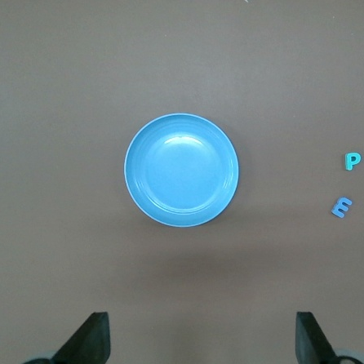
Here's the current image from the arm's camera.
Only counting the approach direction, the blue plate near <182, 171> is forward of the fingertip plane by 412 millimetres.
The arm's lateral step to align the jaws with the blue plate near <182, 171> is 64 millimetres to the left.
